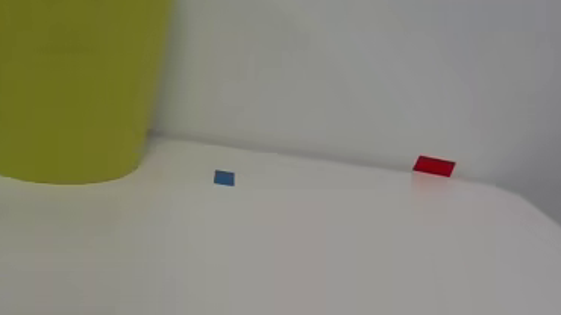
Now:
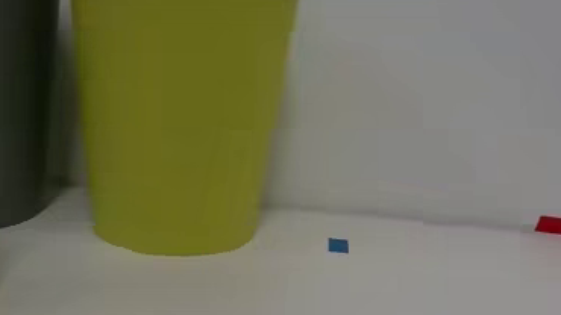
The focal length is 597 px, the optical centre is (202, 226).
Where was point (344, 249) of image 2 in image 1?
[231, 182]
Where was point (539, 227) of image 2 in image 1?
[417, 167]
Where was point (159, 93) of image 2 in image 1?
[38, 5]
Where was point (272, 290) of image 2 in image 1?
[155, 220]
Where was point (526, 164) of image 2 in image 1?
[408, 104]
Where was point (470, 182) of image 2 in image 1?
[356, 119]
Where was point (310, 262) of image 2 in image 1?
[195, 194]
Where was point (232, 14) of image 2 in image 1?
out of view
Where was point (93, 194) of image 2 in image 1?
out of view
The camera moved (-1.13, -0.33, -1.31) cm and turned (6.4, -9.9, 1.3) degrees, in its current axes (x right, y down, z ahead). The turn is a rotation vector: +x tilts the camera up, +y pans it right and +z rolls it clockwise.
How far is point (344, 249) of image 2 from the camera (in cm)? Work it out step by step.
In image 1: (231, 182)
Lens distortion: small
Without the rotation = (231, 182) rotated by (-6.4, 9.9, -1.3) degrees = (336, 247)
Parallax in x = 336 - 344 = -8 px, too small to triangulate
Depth by eye ≈ 56.0 cm
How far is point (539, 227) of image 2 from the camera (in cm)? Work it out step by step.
In image 1: (417, 167)
Lens distortion: small
Without the rotation = (417, 167) rotated by (-6.4, 9.9, -1.3) degrees = (540, 225)
Parallax in y = 225 - 227 = -2 px, too small to triangulate
Depth by eye ≈ 64.4 cm
